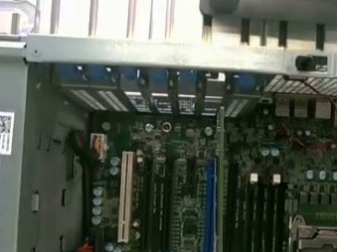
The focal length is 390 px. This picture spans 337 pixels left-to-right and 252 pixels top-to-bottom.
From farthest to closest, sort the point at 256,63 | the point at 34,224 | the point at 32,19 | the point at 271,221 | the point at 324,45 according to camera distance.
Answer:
1. the point at 324,45
2. the point at 271,221
3. the point at 32,19
4. the point at 34,224
5. the point at 256,63

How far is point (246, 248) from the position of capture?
0.367 m

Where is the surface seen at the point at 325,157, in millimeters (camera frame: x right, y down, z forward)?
(156, 31, 378)

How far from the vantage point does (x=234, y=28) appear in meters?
0.420

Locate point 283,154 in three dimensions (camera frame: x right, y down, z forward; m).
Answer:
(0.114, 0.028, 0.380)

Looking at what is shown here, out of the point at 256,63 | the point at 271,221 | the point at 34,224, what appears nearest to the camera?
the point at 256,63

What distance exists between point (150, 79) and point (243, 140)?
0.469 ft

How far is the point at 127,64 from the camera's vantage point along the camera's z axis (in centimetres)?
24.5

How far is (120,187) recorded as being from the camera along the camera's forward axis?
369 millimetres

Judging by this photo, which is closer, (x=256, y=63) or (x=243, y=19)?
(x=256, y=63)

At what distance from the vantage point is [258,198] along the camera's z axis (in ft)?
1.223

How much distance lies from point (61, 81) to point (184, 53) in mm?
98

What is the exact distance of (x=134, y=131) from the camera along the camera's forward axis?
1.281 ft

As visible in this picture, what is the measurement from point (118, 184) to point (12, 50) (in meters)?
0.173

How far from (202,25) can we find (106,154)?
0.548ft

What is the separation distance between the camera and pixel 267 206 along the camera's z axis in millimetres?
372

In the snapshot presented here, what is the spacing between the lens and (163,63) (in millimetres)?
242

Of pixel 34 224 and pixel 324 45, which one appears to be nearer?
pixel 34 224

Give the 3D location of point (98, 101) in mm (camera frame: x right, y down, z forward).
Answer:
(-59, -20, 344)

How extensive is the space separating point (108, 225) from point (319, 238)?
20.6 centimetres

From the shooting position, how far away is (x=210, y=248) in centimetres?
36.5

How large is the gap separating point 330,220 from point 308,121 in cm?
10.1

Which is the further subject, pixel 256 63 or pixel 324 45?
pixel 324 45
